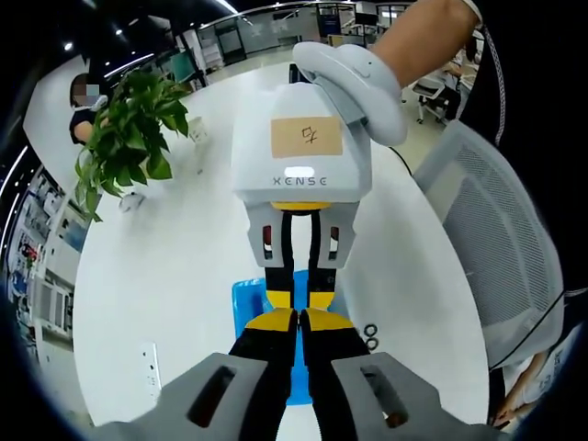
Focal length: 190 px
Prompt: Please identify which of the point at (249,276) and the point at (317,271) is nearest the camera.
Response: The point at (317,271)

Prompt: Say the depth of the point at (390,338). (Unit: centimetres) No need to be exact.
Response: 21 centimetres

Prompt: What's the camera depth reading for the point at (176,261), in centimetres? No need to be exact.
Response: 33 centimetres

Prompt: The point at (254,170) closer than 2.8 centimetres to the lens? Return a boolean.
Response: False

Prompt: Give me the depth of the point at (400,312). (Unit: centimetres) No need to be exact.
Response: 23 centimetres

